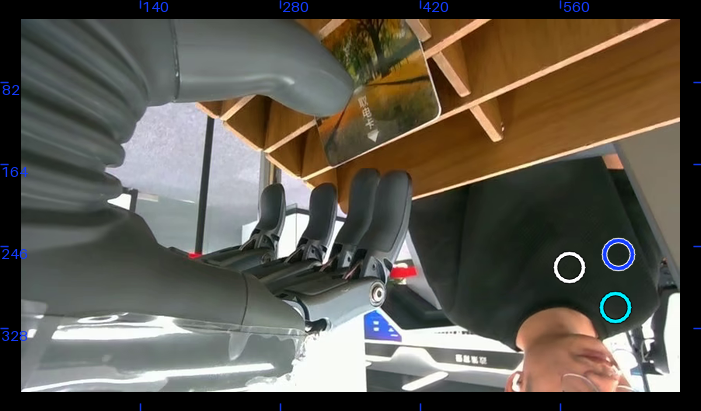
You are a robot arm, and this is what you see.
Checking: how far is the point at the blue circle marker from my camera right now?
52.4 centimeters
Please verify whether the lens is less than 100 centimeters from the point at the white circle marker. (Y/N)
Y
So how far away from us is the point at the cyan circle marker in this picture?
51.5 centimeters
